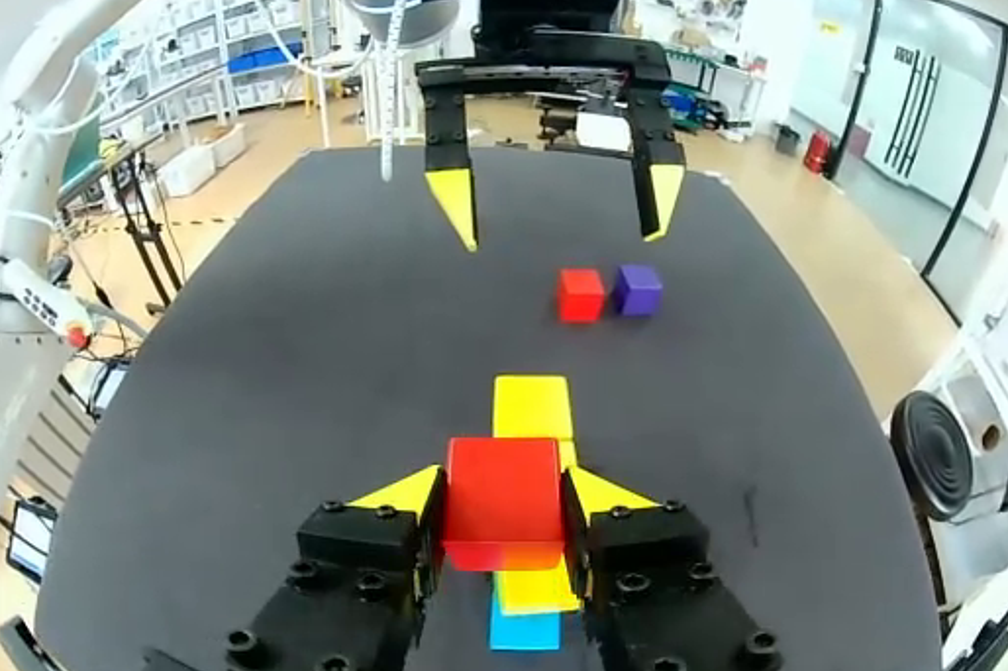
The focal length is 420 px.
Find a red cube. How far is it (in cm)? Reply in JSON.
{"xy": [581, 295], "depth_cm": 31.2}
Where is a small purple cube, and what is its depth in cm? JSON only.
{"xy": [638, 287], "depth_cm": 32.2}
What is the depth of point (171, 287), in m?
1.413
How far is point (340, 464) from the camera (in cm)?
22.4
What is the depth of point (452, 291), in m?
0.342
